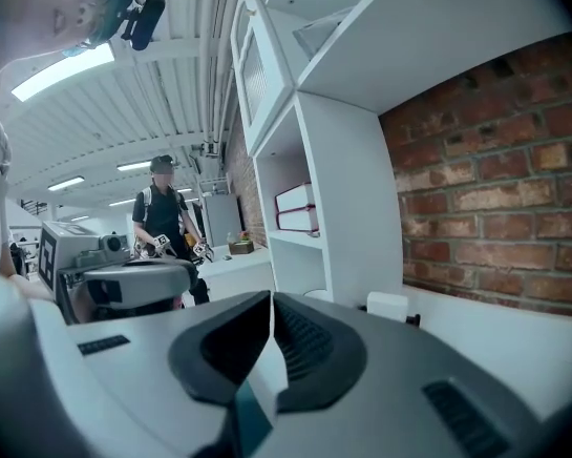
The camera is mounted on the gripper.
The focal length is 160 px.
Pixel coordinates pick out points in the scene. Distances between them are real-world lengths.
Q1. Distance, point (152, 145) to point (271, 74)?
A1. 3.37 meters

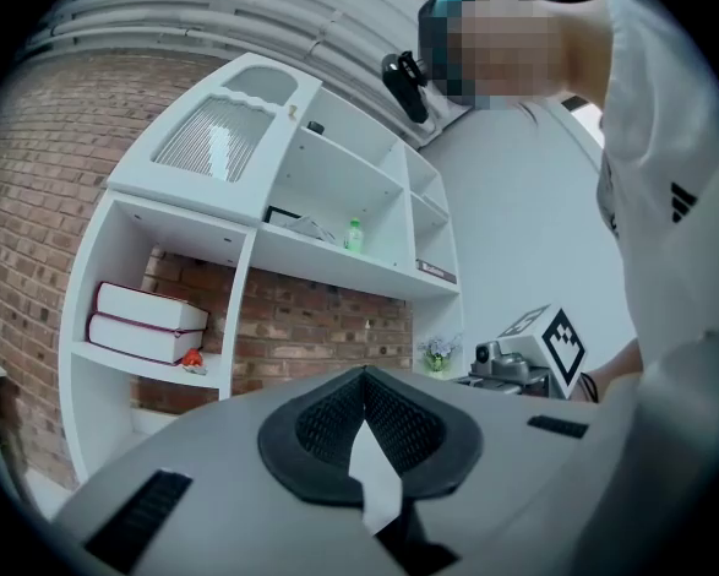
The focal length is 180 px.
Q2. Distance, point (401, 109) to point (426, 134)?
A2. 0.29 meters

